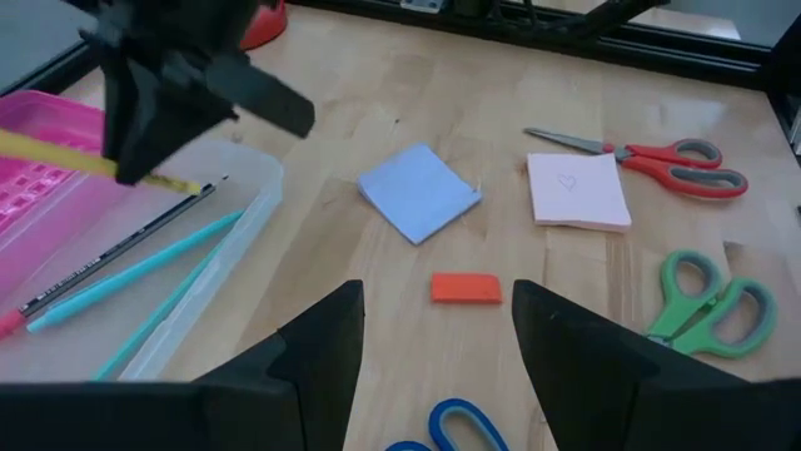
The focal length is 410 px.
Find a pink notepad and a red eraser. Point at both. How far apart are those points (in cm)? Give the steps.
Pink notepad: pixel (577, 189), depth ≈ 33.8 cm
Red eraser: pixel (457, 287), depth ≈ 28.3 cm
Gap across the image ≈ 13.1 cm
Depth gap = 33.8 - 28.3 = 5.5 cm
Total distance = sqrt(gap across the image^2 + depth gap^2) = sqrt(13.1^2 + 5.5^2) = 14.2 cm
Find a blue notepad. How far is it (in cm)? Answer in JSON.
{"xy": [418, 193], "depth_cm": 33.7}
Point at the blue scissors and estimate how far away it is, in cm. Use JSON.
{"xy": [454, 406], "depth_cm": 23.4}
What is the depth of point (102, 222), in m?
0.302
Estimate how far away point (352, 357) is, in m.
0.091
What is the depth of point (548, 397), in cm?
8.7
